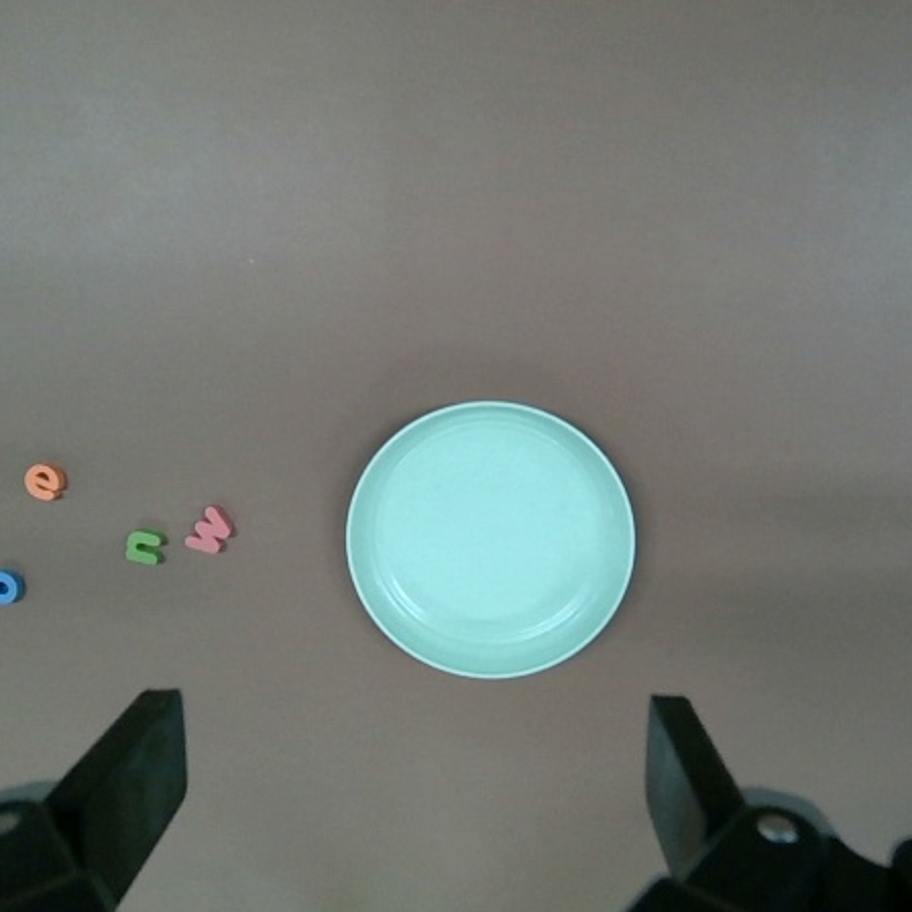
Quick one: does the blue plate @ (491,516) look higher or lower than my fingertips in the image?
higher
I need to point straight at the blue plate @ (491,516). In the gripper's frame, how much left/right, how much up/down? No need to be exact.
right 3 cm and down 5 cm
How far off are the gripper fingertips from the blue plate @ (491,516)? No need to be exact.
40 cm
